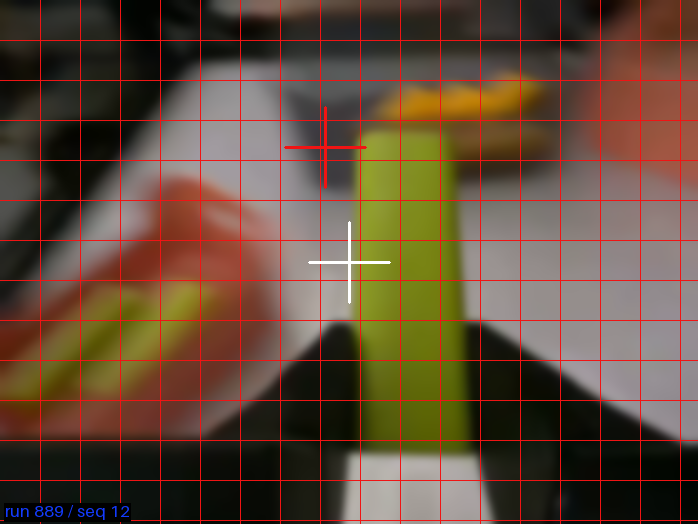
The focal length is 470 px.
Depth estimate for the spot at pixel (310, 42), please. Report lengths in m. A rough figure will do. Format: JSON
{"value_m": 0.39}
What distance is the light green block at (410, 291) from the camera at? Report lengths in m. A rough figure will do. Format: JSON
{"value_m": 0.10}
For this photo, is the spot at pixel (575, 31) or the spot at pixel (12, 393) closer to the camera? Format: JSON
{"value": "spot at pixel (12, 393)"}
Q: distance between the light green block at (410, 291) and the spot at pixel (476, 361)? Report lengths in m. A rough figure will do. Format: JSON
{"value_m": 0.02}
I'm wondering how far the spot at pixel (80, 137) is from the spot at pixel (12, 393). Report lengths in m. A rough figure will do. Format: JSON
{"value_m": 0.24}
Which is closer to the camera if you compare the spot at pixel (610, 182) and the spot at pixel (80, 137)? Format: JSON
{"value": "spot at pixel (610, 182)"}
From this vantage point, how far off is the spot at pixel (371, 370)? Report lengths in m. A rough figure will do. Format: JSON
{"value_m": 0.09}
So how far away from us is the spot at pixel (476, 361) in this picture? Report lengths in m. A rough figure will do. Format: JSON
{"value_m": 0.09}
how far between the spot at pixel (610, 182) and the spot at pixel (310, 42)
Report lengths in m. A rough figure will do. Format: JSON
{"value_m": 0.25}
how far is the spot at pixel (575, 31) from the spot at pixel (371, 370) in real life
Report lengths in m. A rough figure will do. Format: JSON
{"value_m": 0.44}
